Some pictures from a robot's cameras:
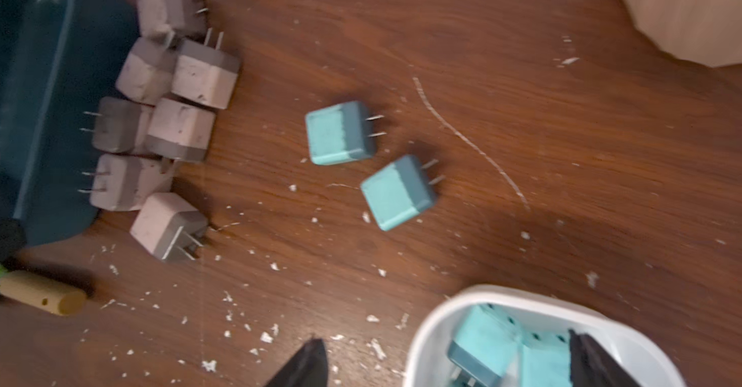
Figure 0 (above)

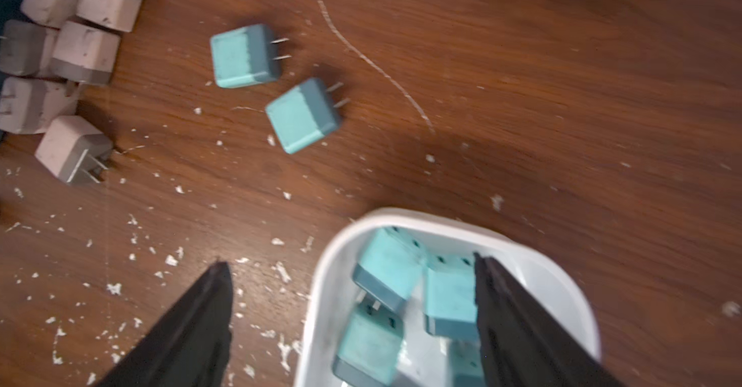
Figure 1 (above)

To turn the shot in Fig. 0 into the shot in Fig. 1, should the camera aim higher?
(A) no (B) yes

A

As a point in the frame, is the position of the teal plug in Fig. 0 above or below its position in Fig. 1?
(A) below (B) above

A

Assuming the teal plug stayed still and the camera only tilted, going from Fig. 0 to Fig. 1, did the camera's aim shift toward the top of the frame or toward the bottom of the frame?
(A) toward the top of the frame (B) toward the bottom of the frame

B

